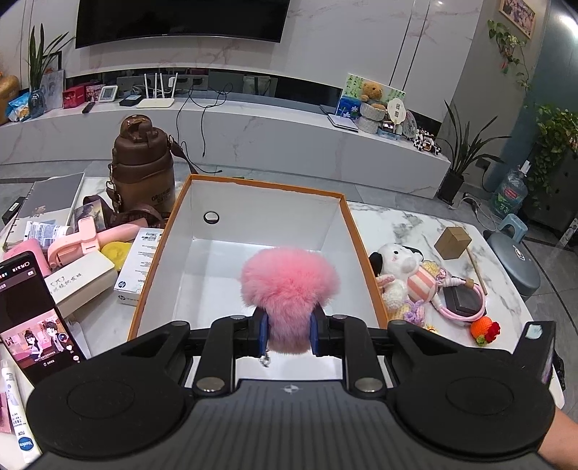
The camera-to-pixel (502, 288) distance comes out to 476 millimetres.
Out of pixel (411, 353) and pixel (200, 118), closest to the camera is pixel (411, 353).
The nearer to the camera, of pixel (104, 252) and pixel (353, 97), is pixel (104, 252).
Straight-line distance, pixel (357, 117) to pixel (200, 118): 883 millimetres.
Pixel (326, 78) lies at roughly 1316 millimetres from the camera.
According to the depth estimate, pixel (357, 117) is 1445 millimetres from the camera.
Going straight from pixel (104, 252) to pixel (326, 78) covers 1448 millimetres.
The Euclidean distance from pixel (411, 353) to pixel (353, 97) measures 1597 millimetres.
